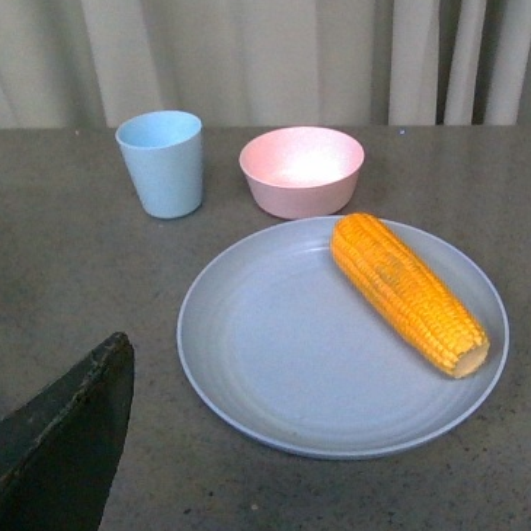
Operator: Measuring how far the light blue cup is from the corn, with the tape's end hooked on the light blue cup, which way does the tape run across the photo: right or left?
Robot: right
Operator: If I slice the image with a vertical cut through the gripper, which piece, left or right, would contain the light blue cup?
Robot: left
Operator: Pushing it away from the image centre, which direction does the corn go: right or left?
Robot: right
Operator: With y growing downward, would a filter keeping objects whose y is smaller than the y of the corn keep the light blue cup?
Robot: yes
